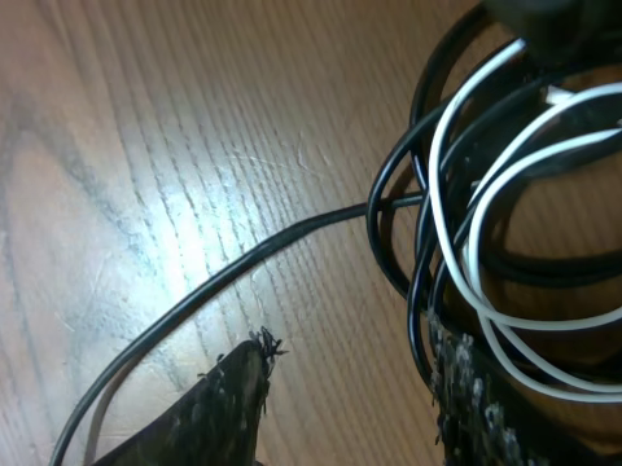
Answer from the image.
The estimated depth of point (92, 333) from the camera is nineteen centimetres.
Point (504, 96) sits fourteen centimetres from the camera.
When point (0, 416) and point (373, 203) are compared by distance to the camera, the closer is point (373, 203).
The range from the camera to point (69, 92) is nineteen centimetres.
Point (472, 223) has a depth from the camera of fourteen centimetres.
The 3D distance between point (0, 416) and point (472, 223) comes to twenty-three centimetres.
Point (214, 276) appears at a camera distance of seventeen centimetres.
